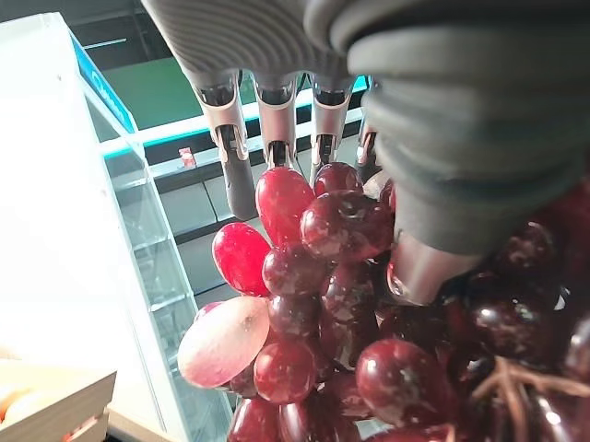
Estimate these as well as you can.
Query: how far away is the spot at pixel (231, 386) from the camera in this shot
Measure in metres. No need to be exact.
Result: 0.11 metres.
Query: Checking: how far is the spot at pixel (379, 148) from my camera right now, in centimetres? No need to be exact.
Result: 7 centimetres.
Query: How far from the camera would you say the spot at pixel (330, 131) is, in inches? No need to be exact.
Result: 6 inches.
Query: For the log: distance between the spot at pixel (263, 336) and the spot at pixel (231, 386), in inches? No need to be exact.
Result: 1 inch.
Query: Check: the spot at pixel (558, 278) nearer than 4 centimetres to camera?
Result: No.
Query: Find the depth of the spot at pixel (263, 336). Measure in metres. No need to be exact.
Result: 0.10 metres.
